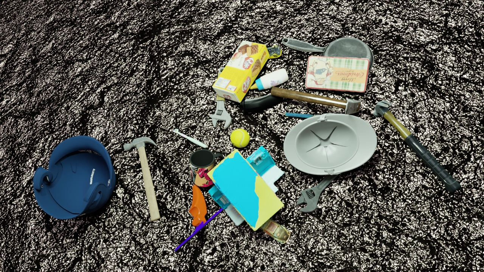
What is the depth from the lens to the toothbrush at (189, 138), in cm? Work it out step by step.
Edge pixels: (173, 129), (207, 147)
Actual size across the line of sight ≈ 13.9 cm
Size in the image = √((207 − 173)² + (147 − 129)²) = 38 px
Focal length ≈ 350 px
Distance from the camera = focal length × actual size / size in the image = 350 × 13.9 / 38 = 128.0 cm
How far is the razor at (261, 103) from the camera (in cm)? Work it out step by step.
Edge pixels: (242, 107), (283, 98)
Actual size across the line of sight ≈ 15.1 cm
Size in the image = √((283 − 242)² + (107 − 98)²) = 42 px
Distance from the camera = focal length × actual size / size in the image = 350 × 15.1 / 42 = 125.8 cm
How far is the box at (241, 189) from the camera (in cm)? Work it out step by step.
Edge pixels: (220, 162), (269, 218)
Actual size across the line of sight ≈ 22.4 cm
Size in the image = √((269 − 220)² + (218 − 162)²) = 74 px
Distance from the camera = focal length × actual size / size in the image = 350 × 22.4 / 74 = 105.9 cm
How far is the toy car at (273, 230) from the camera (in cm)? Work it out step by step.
Edge pixels: (264, 223), (288, 239)
Actual size across the line of sight ≈ 8.6 cm
Size in the image = √((288 − 264)² + (239 − 223)²) = 29 px
Distance from the camera = focal length × actual size / size in the image = 350 × 8.6 / 29 = 103.8 cm
